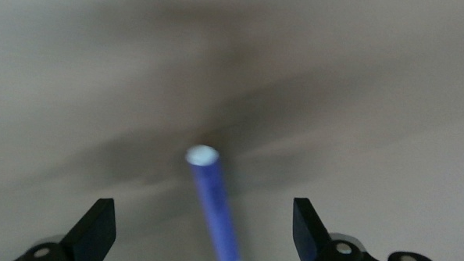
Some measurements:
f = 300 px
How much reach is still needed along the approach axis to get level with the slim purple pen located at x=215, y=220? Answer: About 2.2 cm
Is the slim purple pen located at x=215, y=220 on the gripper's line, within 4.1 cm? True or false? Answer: True
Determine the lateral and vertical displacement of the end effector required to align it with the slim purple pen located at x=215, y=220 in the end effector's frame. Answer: Right 0.5 cm, then down 2.1 cm
